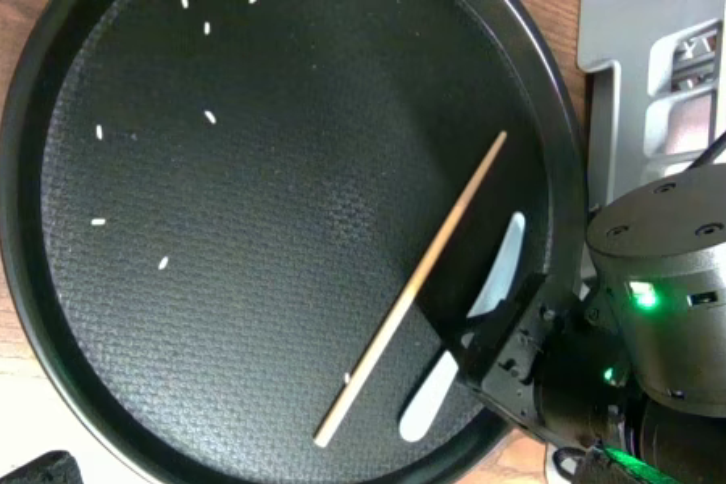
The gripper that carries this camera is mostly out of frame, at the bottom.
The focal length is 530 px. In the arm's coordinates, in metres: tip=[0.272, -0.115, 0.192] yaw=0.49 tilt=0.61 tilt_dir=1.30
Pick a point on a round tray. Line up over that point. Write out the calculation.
Round tray: at (246, 139)
Where the gripper would land: (162, 343)
Gap right in the picture: about 0.044 m
Gap up in the picture: about 0.110 m
Picture right, in the arm's axes = (cos(yaw), sin(yaw)) = (cos(0.49), sin(0.49)) = (0.882, 0.471)
Picture up, in the arm's axes = (-sin(yaw), cos(yaw)) = (-0.471, 0.882)
Move = gap right * picture right + gap up * picture up = 0.044 * (0.882, 0.471) + 0.110 * (-0.471, 0.882) = (-0.013, 0.118) m
Goal = tip + move = (0.272, -0.115) + (-0.013, 0.118) = (0.259, 0.003) m
Distance to move = sqrt((-0.013)^2 + 0.118^2) = 0.119 m
Lined up to begin with (within 0.02 m)? 0.119 >= 0.02, so no
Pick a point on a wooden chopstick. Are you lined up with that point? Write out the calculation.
Wooden chopstick: at (342, 405)
Where the gripper would land: (162, 343)
Gap right in the picture: about 0.105 m
Gap up in the picture: about -0.043 m
Picture right, in the arm's axes = (cos(yaw), sin(yaw)) = (cos(0.49), sin(0.49)) = (0.882, 0.471)
Picture up, in the arm's axes = (-sin(yaw), cos(yaw)) = (-0.471, 0.882)
Move = gap right * picture right + gap up * picture up = 0.105 * (0.882, 0.471) + (-0.043) * (-0.471, 0.882) = (0.113, 0.012) m
Goal = tip + move = (0.272, -0.115) + (0.113, 0.012) = (0.385, -0.103) m
Distance to move = sqrt(0.113^2 + 0.012^2) = 0.114 m
Lined up (within 0.02 m)? 0.114 >= 0.02, so no
